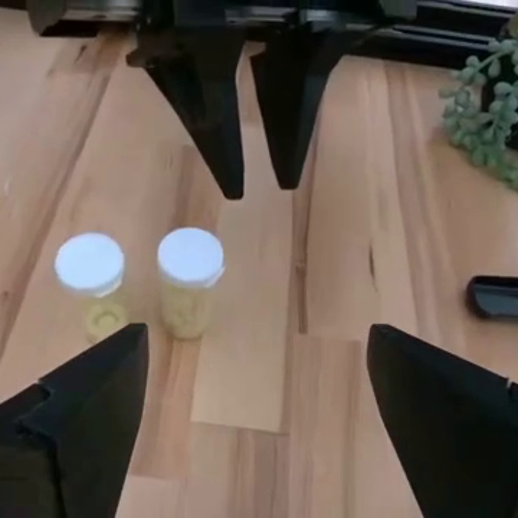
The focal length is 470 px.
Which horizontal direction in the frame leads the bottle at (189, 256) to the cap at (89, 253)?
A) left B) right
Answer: A) left
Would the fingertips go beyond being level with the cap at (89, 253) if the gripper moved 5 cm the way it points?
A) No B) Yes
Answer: A) No
